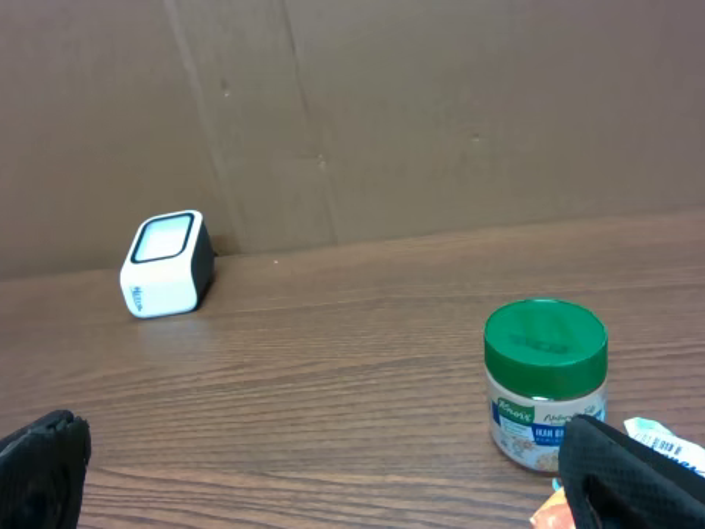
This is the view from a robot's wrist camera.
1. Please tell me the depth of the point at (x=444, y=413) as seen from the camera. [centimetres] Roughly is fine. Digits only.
35
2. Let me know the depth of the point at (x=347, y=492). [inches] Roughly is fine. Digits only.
12
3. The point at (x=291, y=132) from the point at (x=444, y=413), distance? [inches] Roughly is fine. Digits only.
16
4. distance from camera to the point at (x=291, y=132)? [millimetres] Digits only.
607
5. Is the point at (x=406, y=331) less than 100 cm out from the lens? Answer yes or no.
yes
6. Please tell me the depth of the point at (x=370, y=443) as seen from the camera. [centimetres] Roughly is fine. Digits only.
33
